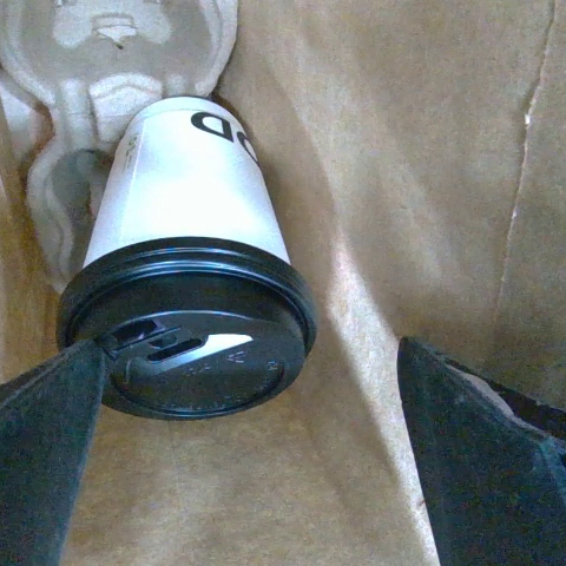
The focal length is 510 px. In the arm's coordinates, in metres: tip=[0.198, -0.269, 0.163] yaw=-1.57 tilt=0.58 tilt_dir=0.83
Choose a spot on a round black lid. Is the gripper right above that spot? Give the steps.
Round black lid: pixel (192, 305)
Where the gripper would land: (254, 339)
Gap right in the picture ≈ -0.013 m
Gap up in the picture ≈ 0.015 m
Picture right, in the arm's axes = (cos(yaw), sin(yaw)) = (cos(-1.57), sin(-1.57)) = (0.001, -1.000)
Picture up, in the arm's axes = (-sin(yaw), cos(yaw)) = (1.000, 0.001)
Move = gap right · picture right + gap up · picture up = -0.013 · (0.001, -1.000) + 0.015 · (1.000, 0.001) = (0.015, 0.013) m
Target = tip + move = (0.198, -0.269) + (0.015, 0.013) = (0.213, -0.256) m
Length of the move = √(0.015² + 0.013²) = 0.01985 m
Lined up (within 0.02 m)? 0.01985 < 0.02, so yes
